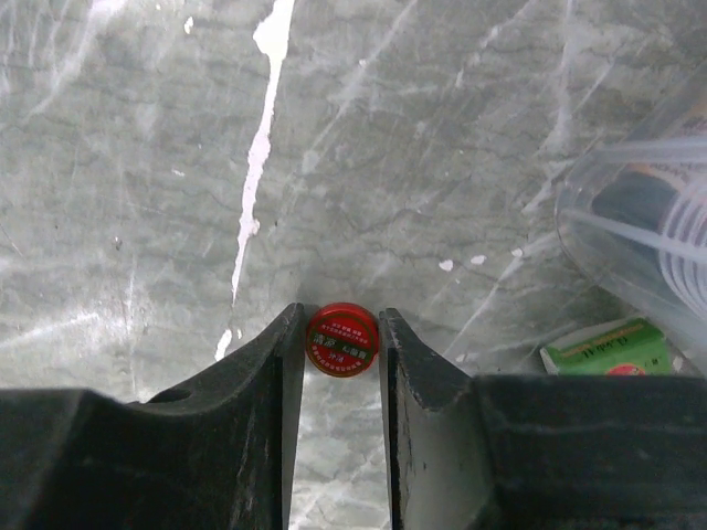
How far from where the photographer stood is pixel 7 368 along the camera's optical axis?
160 mm

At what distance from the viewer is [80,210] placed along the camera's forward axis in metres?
0.145

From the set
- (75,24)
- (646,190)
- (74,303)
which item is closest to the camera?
(646,190)

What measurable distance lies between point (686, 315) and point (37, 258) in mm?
197

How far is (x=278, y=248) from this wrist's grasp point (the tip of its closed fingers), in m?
0.033

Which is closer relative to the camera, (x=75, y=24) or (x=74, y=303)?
(x=75, y=24)

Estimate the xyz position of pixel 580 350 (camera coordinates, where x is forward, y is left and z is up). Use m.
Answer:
(0.143, -0.072, -0.029)

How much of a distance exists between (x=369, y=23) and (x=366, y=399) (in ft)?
0.416

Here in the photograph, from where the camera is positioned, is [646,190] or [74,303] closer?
[646,190]

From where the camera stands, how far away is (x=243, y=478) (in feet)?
0.219

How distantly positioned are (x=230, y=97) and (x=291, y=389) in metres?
0.091

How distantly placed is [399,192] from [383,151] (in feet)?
0.046

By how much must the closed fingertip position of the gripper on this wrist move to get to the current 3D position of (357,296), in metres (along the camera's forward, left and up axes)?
(0.002, -0.002, 0.005)

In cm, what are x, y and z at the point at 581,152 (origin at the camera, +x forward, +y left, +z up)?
(13.9, -7.1, 3.5)

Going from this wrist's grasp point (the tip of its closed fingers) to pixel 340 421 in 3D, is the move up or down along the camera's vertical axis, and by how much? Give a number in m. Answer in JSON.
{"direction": "down", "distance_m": 0.043}

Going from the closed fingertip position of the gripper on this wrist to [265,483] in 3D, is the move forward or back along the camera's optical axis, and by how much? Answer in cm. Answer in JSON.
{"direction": "back", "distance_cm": 6.9}

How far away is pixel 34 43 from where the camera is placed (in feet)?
0.435

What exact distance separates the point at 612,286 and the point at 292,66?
0.424 ft

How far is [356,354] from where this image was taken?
147 millimetres

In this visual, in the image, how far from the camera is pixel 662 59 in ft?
0.432

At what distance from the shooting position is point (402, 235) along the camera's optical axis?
0.146 metres

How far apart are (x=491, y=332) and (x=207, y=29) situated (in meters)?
0.136

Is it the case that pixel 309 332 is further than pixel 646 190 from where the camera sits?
Yes

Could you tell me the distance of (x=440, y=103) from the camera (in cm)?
13.6

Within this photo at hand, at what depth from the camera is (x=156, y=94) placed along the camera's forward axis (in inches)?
5.35

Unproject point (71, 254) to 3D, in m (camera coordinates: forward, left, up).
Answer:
(0.149, 0.101, 0.003)

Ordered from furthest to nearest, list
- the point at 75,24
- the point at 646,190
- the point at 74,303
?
the point at 74,303
the point at 75,24
the point at 646,190
